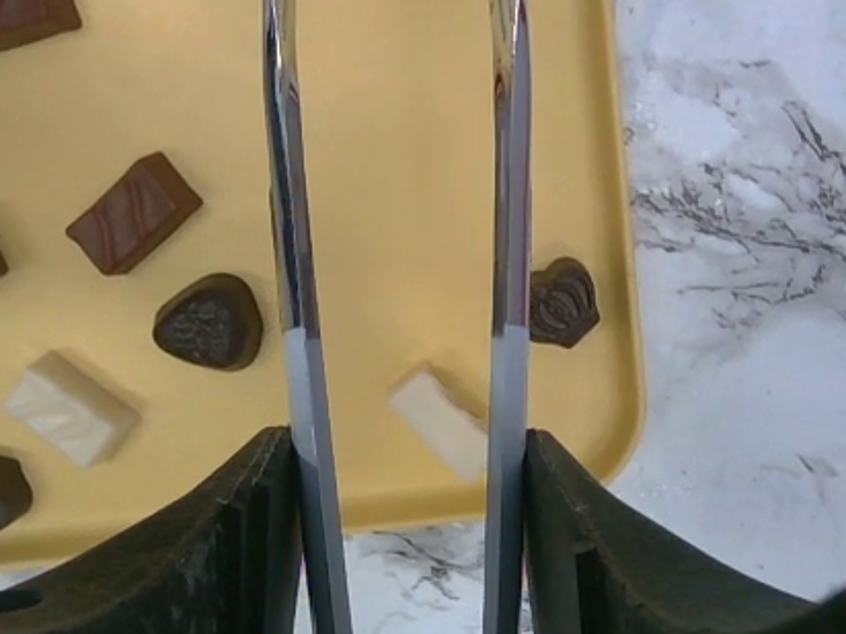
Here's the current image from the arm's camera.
Q: I need to center on the cream-white cube @ [58, 399]. Shift left or right?
A: left
Q: For alignment with the yellow tray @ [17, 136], would you move the gripper left or right?
A: left
Q: Suppose you drive the end effector forward by 9 centimetres. Would you still come up short of the cream-white cube @ [58, 399]?
A: no
